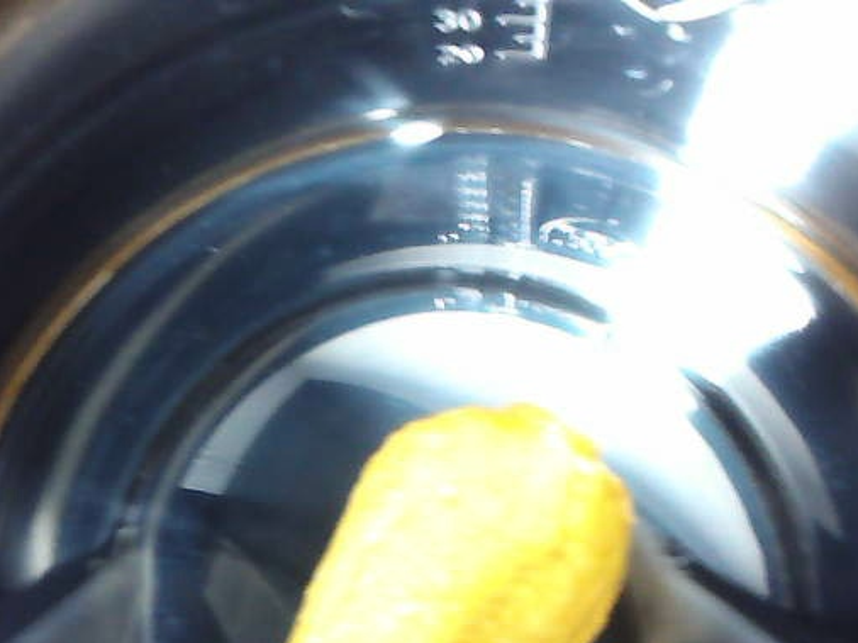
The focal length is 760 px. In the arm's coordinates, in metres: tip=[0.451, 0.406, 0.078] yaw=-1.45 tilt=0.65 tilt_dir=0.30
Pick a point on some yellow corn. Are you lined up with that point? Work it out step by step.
Yellow corn: pixel (462, 562)
Spot straight below the gripper: (389, 552)
Error right in the picture ~ 0.014 m
Error up in the picture ~ -0.003 m
Picture right, in the arm's axes = (cos(yaw), sin(yaw)) = (cos(-1.45), sin(-1.45)) = (0.121, -0.993)
Picture up, in the arm's axes = (-sin(yaw), cos(yaw)) = (0.993, 0.121)
Move = error right * picture right + error up * picture up = 0.014 * (0.121, -0.993) + (-0.003) * (0.993, 0.121) = (-0.001, -0.014) m
Target = tip + move = (0.451, 0.406) + (-0.001, -0.014) = (0.450, 0.392) m
Length of the move = sqrt((-0.001)**2 + (-0.014)**2) = 0.014 m
Lined up (within 0.02 m)? 0.014 < 0.02, so yes
